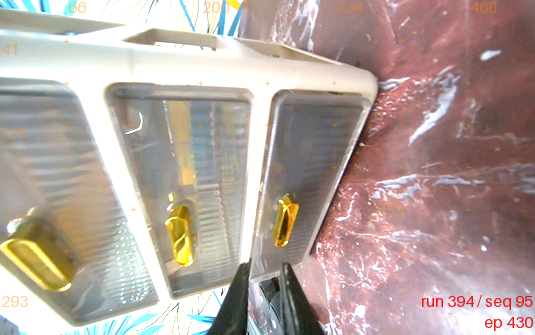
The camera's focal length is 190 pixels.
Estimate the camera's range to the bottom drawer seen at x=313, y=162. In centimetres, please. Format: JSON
{"result_cm": 13.1}
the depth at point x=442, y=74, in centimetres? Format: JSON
{"result_cm": 9.7}
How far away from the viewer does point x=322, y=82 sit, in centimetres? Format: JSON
{"result_cm": 10.4}
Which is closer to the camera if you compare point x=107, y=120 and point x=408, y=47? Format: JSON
{"result": "point x=107, y=120"}
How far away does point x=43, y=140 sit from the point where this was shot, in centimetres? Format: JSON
{"result_cm": 8.2}
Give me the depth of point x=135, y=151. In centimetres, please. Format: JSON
{"result_cm": 9.4}
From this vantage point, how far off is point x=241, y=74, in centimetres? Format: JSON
{"result_cm": 9.0}
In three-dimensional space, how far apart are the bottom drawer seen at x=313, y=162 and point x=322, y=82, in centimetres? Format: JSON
{"result_cm": 4.9}
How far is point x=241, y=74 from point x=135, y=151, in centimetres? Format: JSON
{"result_cm": 6.4}
